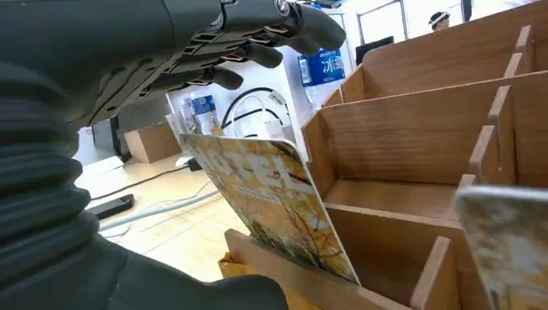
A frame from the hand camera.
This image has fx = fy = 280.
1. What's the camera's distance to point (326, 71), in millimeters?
Around 360 mm.
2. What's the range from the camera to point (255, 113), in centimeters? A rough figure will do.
Around 53 cm.
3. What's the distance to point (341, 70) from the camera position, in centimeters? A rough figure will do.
Around 37 cm.
